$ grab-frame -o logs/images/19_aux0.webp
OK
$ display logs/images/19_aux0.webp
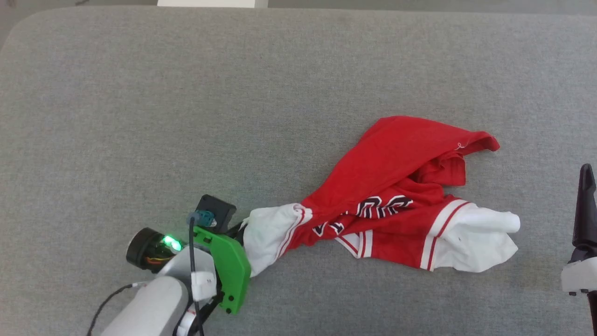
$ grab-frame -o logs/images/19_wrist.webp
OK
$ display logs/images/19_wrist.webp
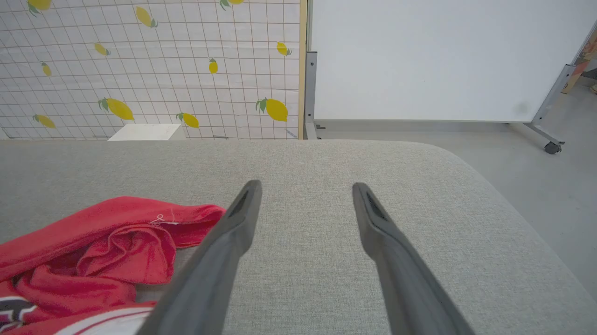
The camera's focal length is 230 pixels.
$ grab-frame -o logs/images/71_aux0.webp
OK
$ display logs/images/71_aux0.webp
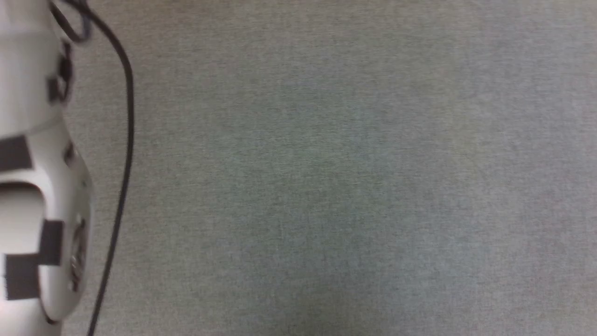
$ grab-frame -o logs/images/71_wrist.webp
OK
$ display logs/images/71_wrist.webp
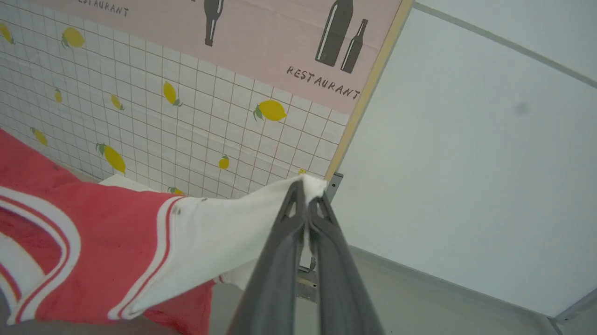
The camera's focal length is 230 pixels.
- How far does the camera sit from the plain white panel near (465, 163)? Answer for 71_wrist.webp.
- 28.2 in
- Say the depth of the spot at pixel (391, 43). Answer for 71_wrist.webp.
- 18.2 in
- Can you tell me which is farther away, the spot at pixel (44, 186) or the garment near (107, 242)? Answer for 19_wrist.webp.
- the spot at pixel (44, 186)
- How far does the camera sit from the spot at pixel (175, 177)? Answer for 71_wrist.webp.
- 29.1 in
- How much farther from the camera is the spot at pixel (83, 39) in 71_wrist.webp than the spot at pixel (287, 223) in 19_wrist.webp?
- 13.7 in
